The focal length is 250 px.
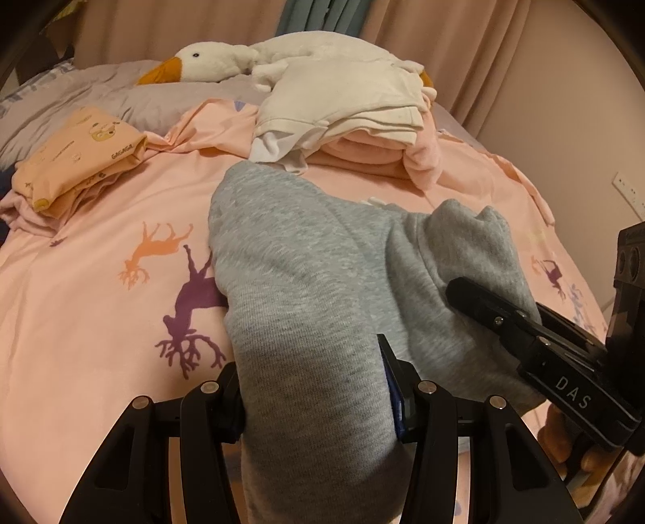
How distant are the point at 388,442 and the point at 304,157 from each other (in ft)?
1.099

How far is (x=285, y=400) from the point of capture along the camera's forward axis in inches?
2.88

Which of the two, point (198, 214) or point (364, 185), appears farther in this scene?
point (364, 185)

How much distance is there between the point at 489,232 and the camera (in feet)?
0.393

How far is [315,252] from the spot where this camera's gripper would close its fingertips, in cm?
4.9

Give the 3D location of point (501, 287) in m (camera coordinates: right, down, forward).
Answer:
(0.099, 0.006, 0.111)

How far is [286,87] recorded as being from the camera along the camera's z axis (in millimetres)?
292

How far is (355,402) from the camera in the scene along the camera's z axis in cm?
7.2

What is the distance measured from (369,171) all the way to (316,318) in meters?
0.330

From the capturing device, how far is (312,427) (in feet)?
0.225

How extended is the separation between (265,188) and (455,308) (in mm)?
138

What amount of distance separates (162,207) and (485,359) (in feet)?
0.983

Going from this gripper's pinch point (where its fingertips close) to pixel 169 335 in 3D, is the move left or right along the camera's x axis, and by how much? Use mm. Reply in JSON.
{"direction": "left", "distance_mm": 105}

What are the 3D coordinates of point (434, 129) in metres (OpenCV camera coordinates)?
(0.170, -0.221, 0.298)

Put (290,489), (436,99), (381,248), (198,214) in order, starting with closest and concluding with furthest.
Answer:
(290,489) < (381,248) < (198,214) < (436,99)

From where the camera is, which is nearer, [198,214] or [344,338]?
[344,338]

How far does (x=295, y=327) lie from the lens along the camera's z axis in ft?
0.279

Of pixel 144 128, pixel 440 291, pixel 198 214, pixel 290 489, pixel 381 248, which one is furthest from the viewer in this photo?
pixel 144 128

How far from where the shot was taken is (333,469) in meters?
0.062

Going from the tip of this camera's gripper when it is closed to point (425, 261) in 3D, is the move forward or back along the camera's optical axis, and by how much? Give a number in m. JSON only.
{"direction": "forward", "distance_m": 0.027}

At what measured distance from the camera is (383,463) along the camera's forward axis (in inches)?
2.51

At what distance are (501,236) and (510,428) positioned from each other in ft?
0.350

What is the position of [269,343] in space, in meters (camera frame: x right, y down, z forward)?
(-0.018, 0.023, 0.083)

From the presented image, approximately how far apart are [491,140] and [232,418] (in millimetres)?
1710

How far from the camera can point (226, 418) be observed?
0.067m

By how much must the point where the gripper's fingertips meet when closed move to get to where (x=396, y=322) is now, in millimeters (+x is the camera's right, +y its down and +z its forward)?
(48, -6, 21)

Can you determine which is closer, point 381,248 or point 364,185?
point 381,248
